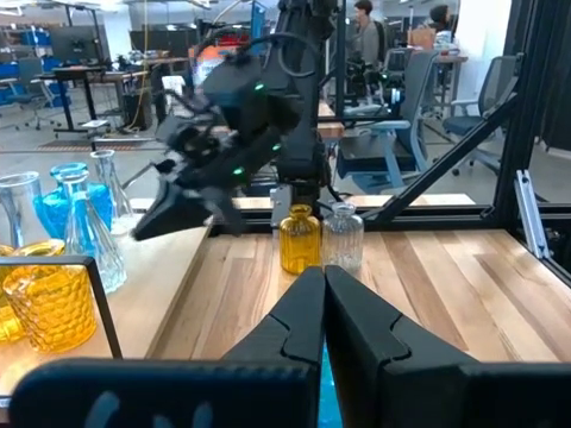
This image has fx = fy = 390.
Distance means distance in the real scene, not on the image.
From the spot at (124, 101) to the spot at (263, 125) it is 5.08m.
distance from the spot at (364, 123) to the spot at (371, 143) is roughly 0.33m
The picture puts the spot at (124, 101) at a depth of 4.91m.
